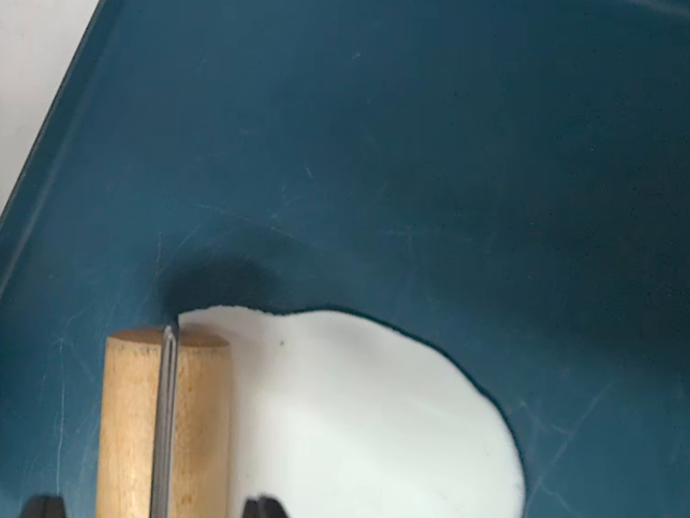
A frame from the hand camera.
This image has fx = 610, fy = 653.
Looking through the camera, the roller seen at (124,425) is about 16.5 cm away.
The dough seen at (364,461) appears at a camera distance of 20.6 cm.
The camera sees the spot at pixel (179,249) at a depth of 21.7 cm.
The spot at pixel (357,55) has a depth from the camera of 21.5 cm.
The spot at pixel (37,181) has a depth from the camera of 22.4 cm.
Measured from the camera, the spot at pixel (677,414) is 20.1 cm away.
The spot at pixel (578,455) is at a depth of 20.2 cm.
